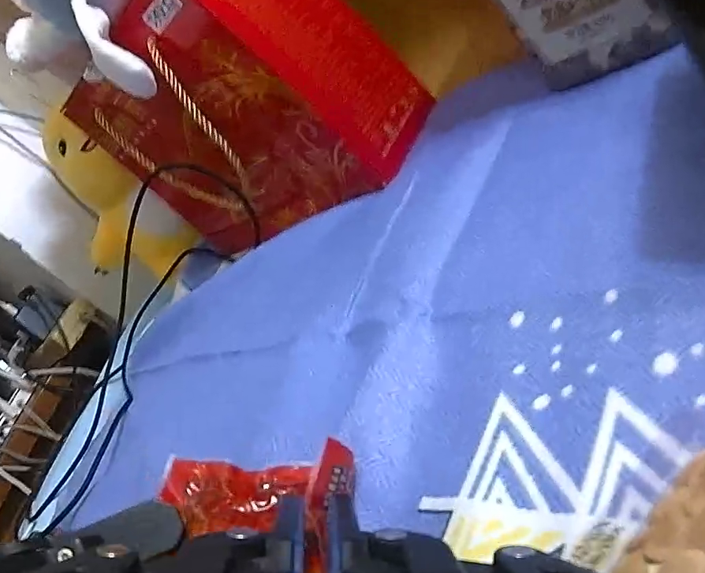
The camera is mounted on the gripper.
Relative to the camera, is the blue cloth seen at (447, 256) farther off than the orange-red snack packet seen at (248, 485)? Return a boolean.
true

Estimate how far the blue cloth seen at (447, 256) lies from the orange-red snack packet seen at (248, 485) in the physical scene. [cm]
Close to 12.0 cm.

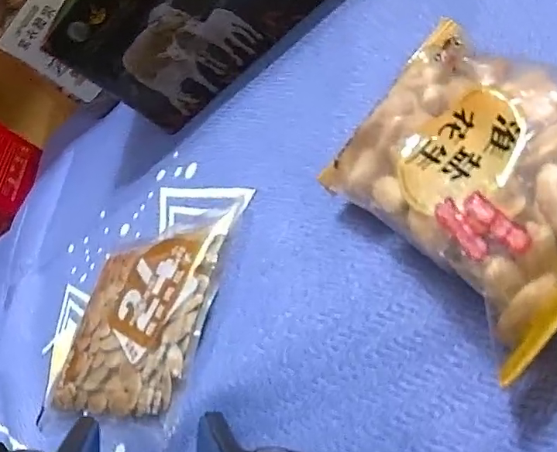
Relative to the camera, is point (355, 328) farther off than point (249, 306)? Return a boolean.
false

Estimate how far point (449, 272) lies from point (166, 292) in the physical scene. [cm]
Close to 10.4 cm.

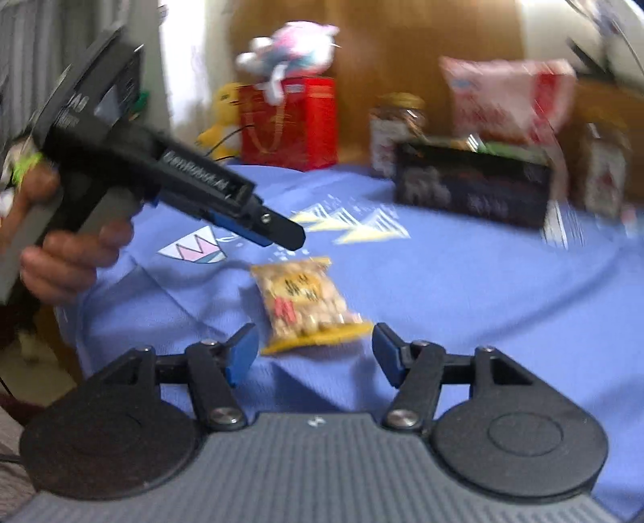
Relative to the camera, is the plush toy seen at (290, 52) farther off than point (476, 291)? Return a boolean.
true

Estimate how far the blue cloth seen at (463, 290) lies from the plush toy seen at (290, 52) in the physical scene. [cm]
Close to 50.3 cm.

